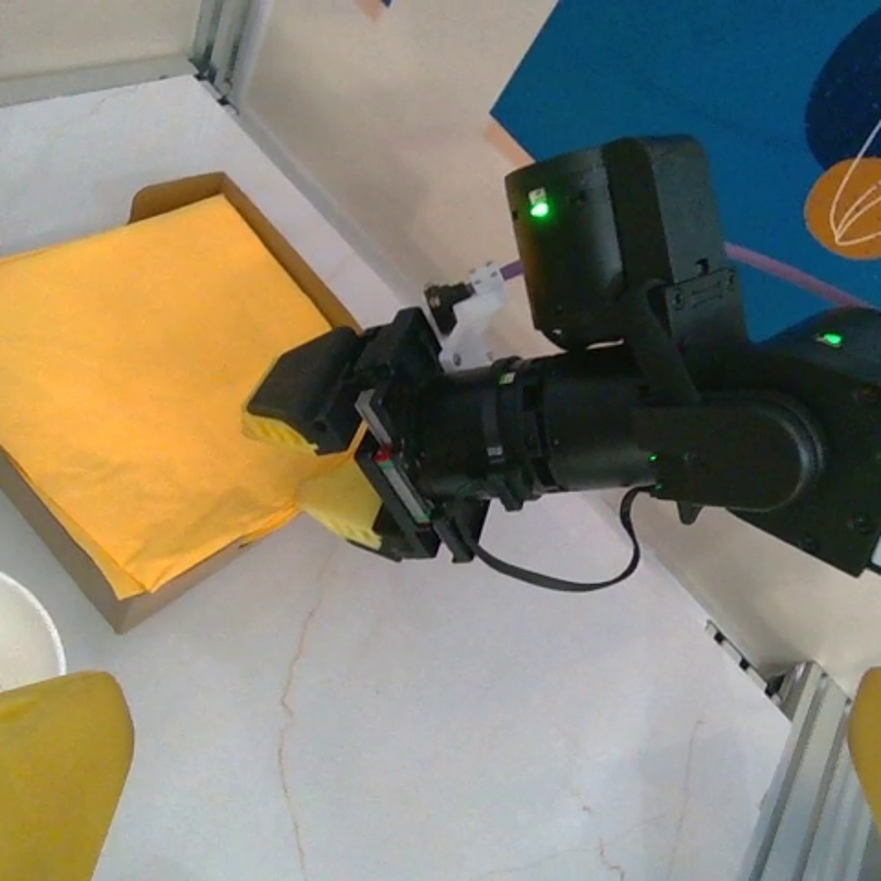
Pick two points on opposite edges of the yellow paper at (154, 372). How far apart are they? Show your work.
True size ≈ 20.1 cm
Edges: (54, 248), (277, 525)
Apparent size = √((277 - 54)² + (525 - 248)²) = 356 px
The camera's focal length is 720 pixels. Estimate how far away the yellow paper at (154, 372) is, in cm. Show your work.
Depth = focal length · true size / apparent size = 720 · 20.1 / 356 = 40.7 cm
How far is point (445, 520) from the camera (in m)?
0.314
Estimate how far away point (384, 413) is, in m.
0.283
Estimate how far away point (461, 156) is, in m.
0.559
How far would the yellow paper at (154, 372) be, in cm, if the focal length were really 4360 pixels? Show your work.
Depth = focal length · true size / apparent size = 4360 · 20.1 / 356 = 246.2 cm
